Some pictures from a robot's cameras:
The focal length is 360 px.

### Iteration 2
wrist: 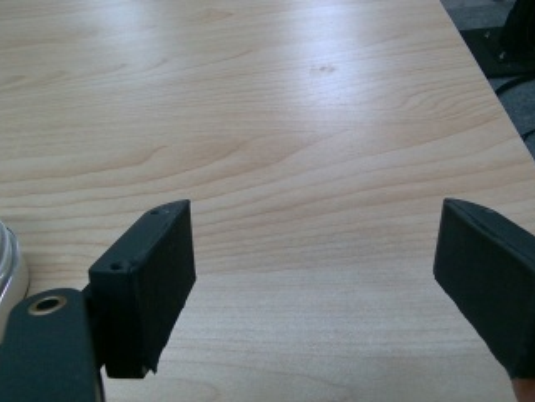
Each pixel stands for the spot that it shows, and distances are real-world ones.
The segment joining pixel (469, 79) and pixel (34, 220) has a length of 263 mm.

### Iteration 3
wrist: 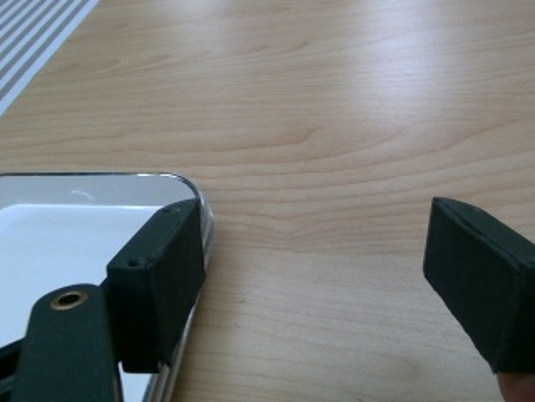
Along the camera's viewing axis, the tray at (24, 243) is 206 mm out.
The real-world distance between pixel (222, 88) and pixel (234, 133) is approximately 51 mm.

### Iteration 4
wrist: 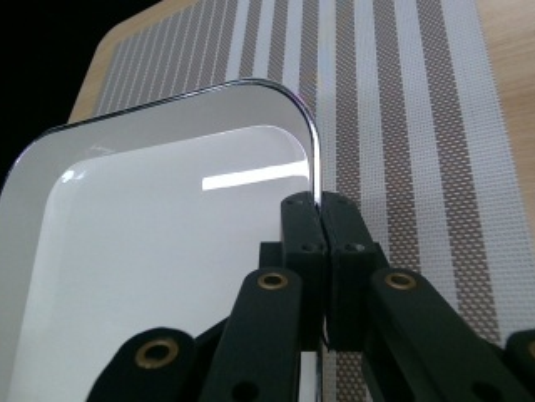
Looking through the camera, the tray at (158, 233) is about 150 mm away.
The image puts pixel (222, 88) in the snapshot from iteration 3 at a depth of 262 mm.
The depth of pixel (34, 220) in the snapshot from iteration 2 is 198 mm.
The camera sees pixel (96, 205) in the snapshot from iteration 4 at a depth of 169 mm.
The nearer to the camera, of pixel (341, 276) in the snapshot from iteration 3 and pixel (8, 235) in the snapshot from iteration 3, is pixel (341, 276) in the snapshot from iteration 3.
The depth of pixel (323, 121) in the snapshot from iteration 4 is 187 mm.
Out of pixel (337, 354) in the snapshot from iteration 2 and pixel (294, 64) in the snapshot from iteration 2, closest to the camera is pixel (337, 354) in the snapshot from iteration 2.
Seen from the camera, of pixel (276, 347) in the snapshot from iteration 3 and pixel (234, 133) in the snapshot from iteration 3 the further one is pixel (234, 133) in the snapshot from iteration 3.
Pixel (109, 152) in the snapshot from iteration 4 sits 174 mm from the camera.
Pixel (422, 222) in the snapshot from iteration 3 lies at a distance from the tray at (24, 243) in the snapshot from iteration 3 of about 211 mm.
